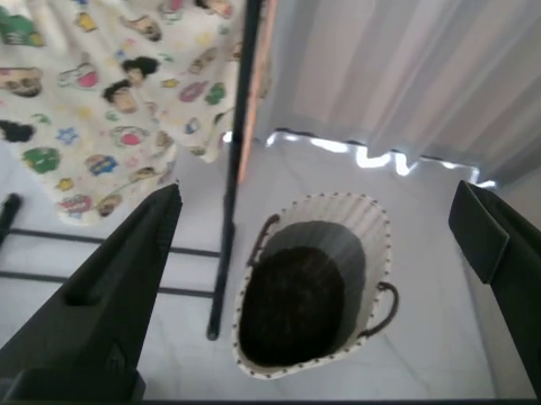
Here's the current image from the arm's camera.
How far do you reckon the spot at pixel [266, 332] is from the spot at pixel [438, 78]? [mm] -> 1044 millimeters
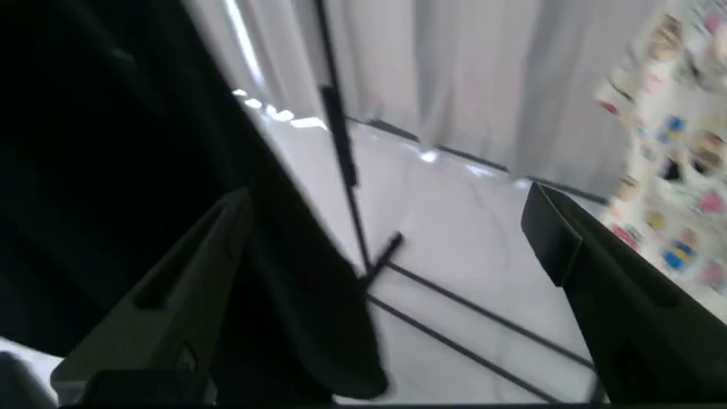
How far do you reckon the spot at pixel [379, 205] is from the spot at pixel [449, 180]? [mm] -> 309 millimeters
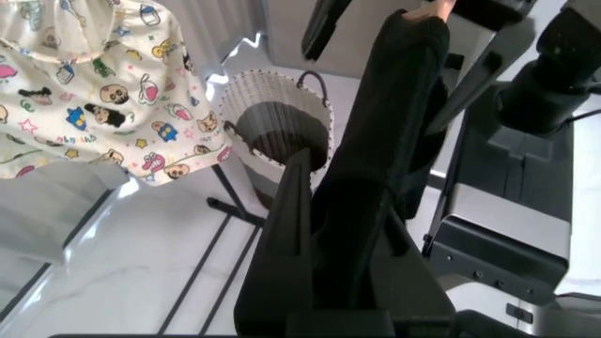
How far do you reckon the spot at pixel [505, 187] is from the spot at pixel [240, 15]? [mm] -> 1912 millimeters
